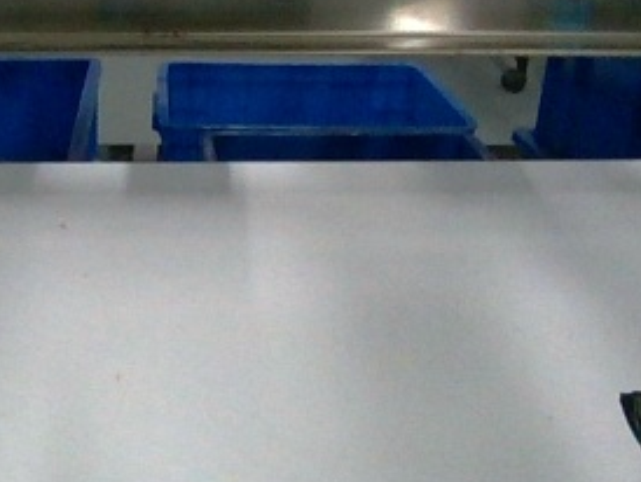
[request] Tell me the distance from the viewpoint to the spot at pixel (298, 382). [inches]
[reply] 15.2 inches
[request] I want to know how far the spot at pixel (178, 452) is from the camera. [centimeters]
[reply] 34.8 centimeters
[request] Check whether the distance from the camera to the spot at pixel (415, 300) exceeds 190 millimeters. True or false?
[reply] True
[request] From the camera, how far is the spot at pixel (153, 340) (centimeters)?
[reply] 39.6 centimeters
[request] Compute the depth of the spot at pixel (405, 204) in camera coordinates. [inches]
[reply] 19.8 inches
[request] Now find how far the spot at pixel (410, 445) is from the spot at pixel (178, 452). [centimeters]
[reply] 8.5 centimeters
